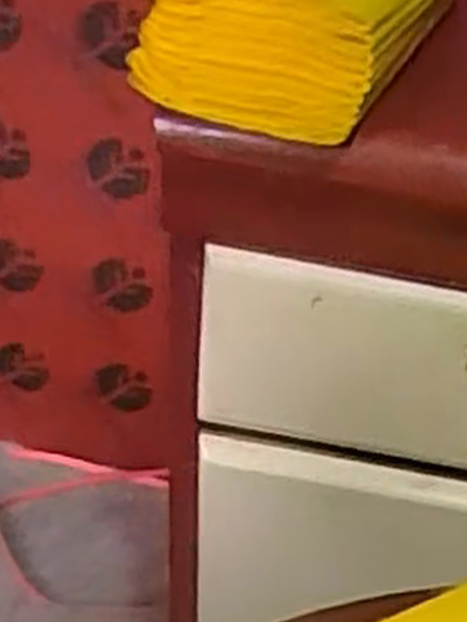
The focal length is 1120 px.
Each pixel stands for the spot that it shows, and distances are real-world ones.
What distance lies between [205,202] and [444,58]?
531mm

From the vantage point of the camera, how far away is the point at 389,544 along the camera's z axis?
74.0 cm

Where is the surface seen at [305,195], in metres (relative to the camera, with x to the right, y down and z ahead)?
(0.040, -0.064, 0.620)

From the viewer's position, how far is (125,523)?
140.8cm

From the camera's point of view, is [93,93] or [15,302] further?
[15,302]

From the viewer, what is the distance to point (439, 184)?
594 mm

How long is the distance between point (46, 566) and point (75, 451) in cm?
20.4

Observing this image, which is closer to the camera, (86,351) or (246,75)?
(246,75)

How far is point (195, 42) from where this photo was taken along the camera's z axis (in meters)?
0.576

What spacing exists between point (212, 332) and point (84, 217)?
63.8 centimetres

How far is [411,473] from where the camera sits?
2.343 feet

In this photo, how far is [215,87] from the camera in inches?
23.02

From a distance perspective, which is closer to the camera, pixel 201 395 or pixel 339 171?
pixel 339 171

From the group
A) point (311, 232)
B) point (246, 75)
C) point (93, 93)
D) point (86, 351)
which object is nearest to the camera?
point (246, 75)

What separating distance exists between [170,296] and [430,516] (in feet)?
2.085

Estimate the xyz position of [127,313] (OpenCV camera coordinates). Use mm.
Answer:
(-125, 3, 1354)

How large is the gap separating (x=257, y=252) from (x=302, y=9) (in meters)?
0.154

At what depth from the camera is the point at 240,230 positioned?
2.133ft

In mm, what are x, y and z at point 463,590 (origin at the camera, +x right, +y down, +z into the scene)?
(118, 144, 563)

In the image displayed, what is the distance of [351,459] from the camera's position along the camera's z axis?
720mm

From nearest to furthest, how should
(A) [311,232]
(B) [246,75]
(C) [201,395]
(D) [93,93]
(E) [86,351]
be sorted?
(B) [246,75], (A) [311,232], (C) [201,395], (D) [93,93], (E) [86,351]

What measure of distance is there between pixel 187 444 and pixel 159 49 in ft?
2.888

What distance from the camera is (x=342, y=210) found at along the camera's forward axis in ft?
2.039
